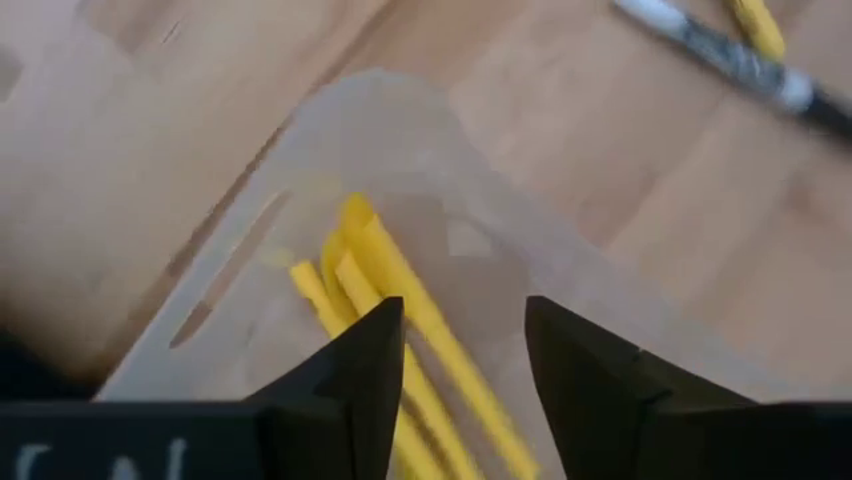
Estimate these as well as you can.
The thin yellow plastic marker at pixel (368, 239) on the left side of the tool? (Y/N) Y
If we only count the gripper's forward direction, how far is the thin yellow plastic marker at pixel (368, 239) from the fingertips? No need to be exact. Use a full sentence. To be level with the thin yellow plastic marker at pixel (368, 239), the gripper must still advance 7 cm.
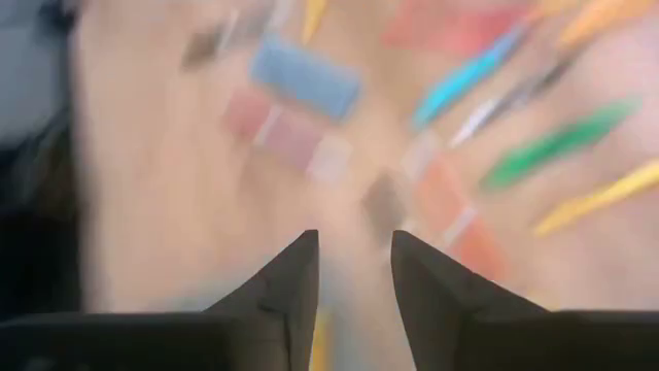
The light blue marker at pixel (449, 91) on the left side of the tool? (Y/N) N
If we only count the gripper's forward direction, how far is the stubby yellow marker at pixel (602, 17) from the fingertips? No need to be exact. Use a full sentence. To be level with the stubby yellow marker at pixel (602, 17), the gripper must still advance 31 cm.
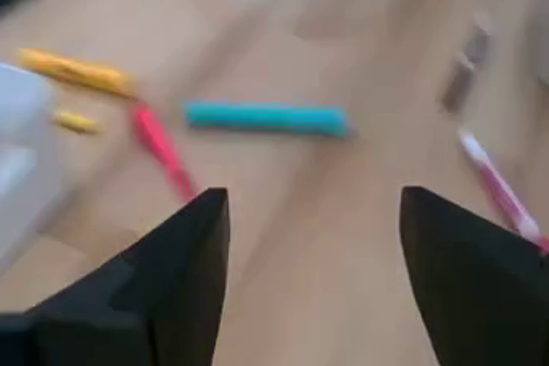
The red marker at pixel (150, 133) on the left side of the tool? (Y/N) Y
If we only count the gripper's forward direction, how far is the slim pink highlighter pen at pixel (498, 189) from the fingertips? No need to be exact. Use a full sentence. To be level with the slim pink highlighter pen at pixel (498, 189), the gripper must still advance 20 cm.
